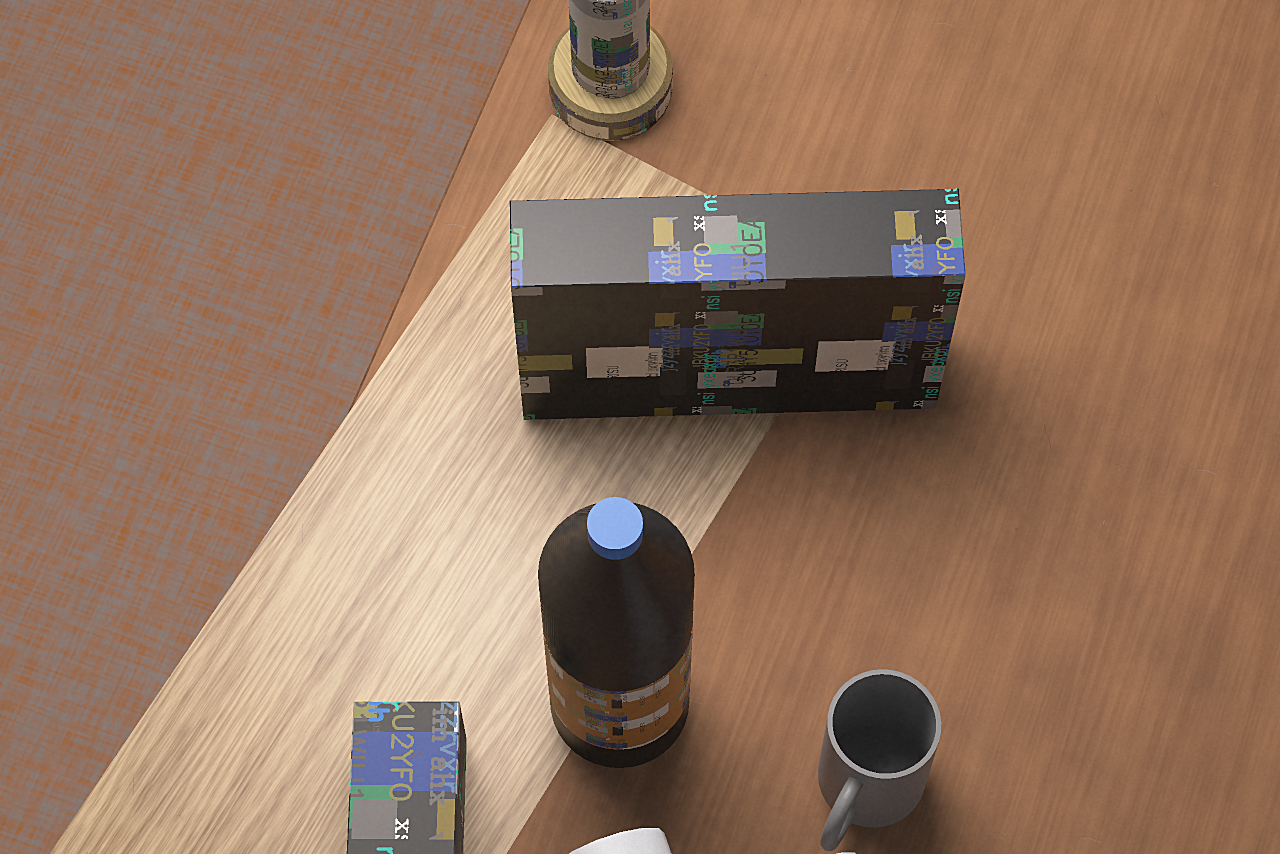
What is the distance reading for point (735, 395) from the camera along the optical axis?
1936mm

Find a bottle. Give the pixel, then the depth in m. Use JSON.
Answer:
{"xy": [617, 631], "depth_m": 1.649}

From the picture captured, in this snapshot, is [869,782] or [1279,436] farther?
[1279,436]

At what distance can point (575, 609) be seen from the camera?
1648 mm

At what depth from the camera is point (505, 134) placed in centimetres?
204.7

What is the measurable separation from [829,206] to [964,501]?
0.250 m

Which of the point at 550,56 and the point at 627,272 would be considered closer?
the point at 627,272

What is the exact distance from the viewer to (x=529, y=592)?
1916mm

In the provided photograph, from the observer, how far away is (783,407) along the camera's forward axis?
1956 millimetres

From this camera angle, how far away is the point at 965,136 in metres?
2.046

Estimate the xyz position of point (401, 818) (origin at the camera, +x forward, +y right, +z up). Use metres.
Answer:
(1.777, -0.142, -0.233)

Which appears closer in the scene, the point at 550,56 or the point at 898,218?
the point at 898,218

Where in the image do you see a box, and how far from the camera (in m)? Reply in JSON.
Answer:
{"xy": [734, 302], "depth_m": 1.806}

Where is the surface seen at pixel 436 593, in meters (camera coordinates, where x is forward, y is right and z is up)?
(1.916, -0.131, -0.107)

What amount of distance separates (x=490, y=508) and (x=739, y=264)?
0.267 metres

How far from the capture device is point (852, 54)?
207.2cm

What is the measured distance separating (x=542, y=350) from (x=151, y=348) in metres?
1.169

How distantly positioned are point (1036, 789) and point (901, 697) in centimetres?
12.0

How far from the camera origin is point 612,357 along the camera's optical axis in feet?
6.152
